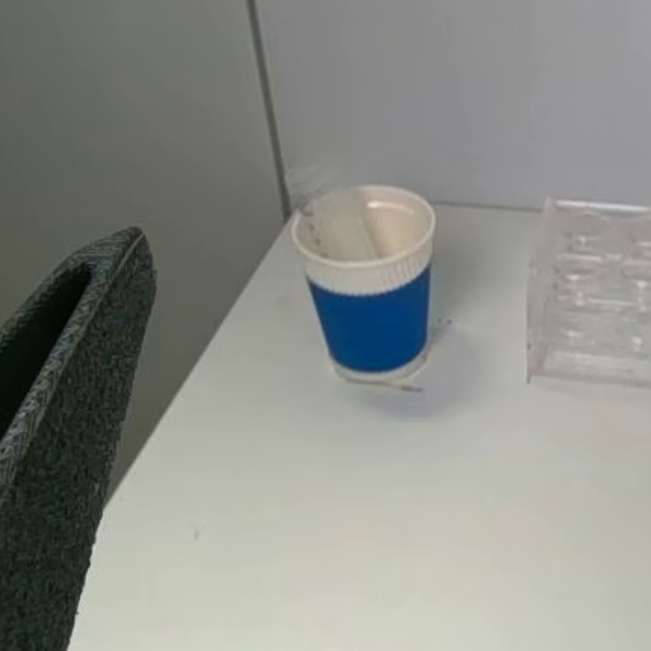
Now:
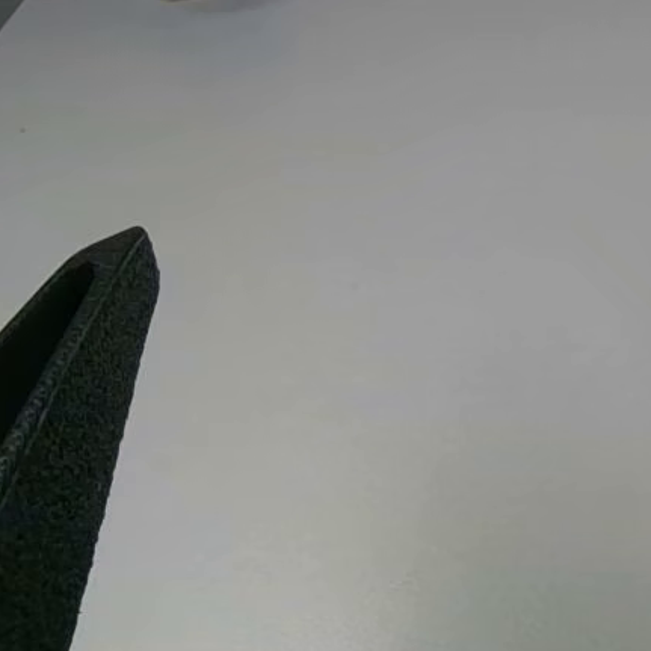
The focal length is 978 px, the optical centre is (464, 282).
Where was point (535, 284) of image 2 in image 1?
out of view
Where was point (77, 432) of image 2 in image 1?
on the gripper
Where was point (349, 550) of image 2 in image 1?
out of view
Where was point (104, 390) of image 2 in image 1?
on the gripper
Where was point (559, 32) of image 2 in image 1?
out of view
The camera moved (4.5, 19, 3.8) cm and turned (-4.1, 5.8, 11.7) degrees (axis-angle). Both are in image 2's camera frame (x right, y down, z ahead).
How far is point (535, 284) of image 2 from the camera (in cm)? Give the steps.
Same point in image 1: out of view, so can't triangulate
Estimated depth: about 31.6 cm
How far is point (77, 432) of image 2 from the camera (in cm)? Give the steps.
Same point in image 1: it moves with the camera, so can't triangulate
Estimated depth: about 9.5 cm
